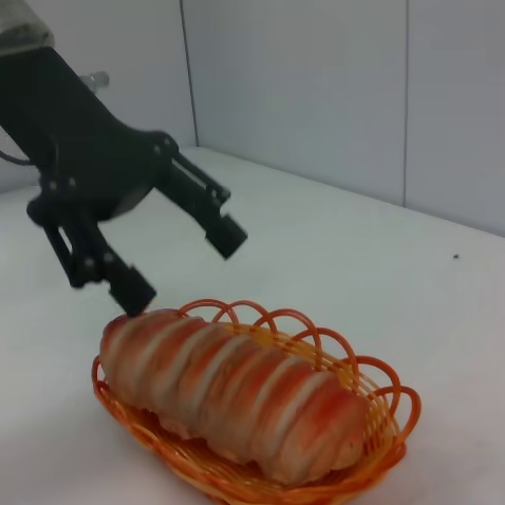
Prompt: What's the distance from my viewpoint to the bread in cm? Use a full sentence.
Response: From the lens, the bread is about 29.4 centimeters away.

Prompt: Jaw opening for the bread in cm? Use a full sentence.
Response: The bread has a width of 5.5 centimeters.

Prompt: longest dimension the bread
(in cm) Use a full sentence.
Response: The estimate for the length of the bread is 13.9 centimeters.

